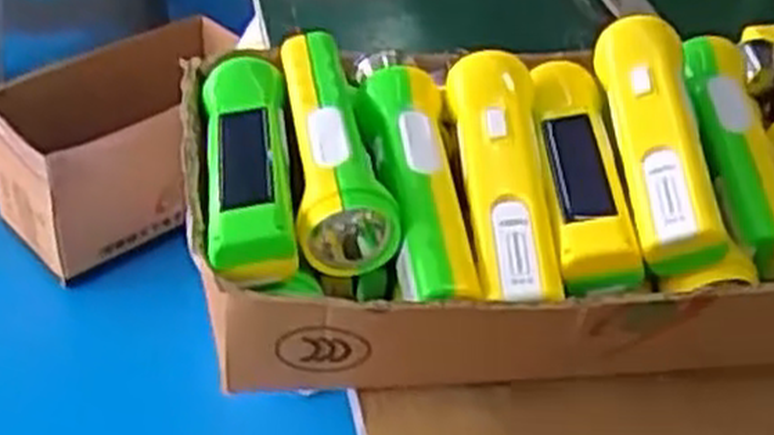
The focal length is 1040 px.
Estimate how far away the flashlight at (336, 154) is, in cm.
58.2
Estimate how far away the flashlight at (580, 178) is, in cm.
58.3
